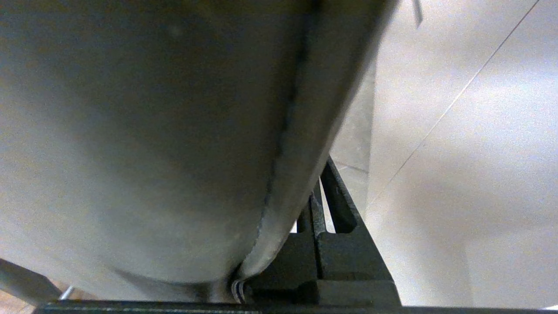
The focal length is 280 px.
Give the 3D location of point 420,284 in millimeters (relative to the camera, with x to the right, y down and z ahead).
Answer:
(245, 227, 498)

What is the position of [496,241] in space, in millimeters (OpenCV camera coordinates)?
(276, 108, 359)

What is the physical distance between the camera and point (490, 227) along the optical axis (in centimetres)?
38.0

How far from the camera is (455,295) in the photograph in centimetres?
39.8

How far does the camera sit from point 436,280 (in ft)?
1.494

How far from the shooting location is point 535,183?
33.1cm

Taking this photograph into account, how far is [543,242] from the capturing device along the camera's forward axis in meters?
0.293

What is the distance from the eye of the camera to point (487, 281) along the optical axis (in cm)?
35.0

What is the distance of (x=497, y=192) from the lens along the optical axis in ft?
1.283

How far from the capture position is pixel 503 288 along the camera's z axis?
12.67 inches

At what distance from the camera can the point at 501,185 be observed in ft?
1.270

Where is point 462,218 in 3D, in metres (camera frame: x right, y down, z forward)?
(0.290, 0.098, 0.450)
